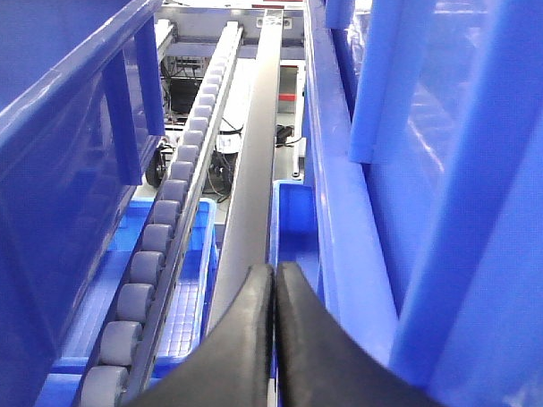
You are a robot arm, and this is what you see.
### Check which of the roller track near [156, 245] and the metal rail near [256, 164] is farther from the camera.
metal rail

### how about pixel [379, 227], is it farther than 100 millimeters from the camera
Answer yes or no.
yes

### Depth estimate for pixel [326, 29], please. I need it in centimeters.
39.4

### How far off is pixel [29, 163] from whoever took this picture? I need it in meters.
0.235

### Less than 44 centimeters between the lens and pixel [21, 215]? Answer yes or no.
yes

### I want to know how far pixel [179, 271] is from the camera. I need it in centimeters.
41.5

